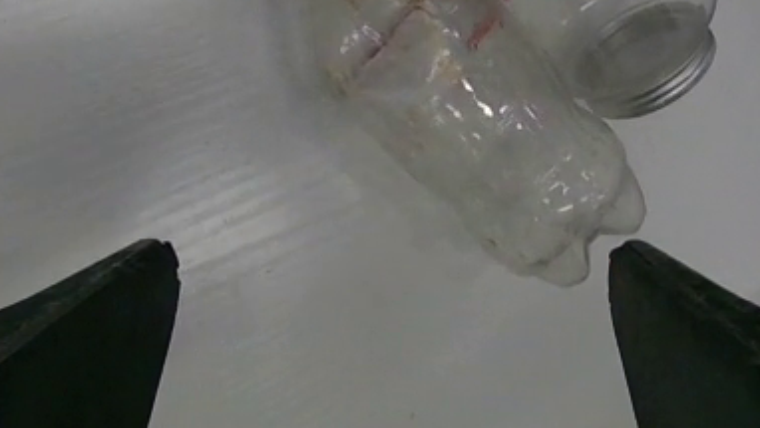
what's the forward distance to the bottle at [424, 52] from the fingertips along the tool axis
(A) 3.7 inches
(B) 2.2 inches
A
